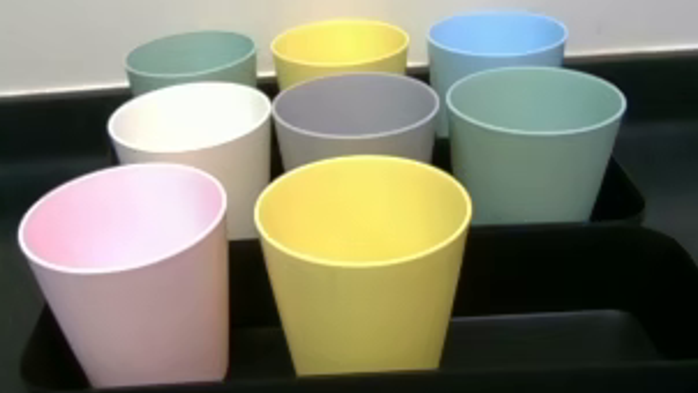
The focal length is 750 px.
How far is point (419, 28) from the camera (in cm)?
51.4
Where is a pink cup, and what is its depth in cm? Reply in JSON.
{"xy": [123, 236], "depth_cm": 31.3}
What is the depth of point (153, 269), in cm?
25.4
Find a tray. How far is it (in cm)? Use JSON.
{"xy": [595, 329], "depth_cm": 33.4}
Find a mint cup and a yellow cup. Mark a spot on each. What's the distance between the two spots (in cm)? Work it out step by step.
Mint cup: at (553, 146), depth ≈ 32.2 cm
Yellow cup: at (364, 213), depth ≈ 30.6 cm
Gap across the image ≈ 8.8 cm
Depth gap = 32.2 − 30.6 = 1.6 cm
Distance = √(gap across the image² + depth gap²) = √(8.8² + 1.6²) = 8.9 cm
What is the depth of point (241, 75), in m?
0.444
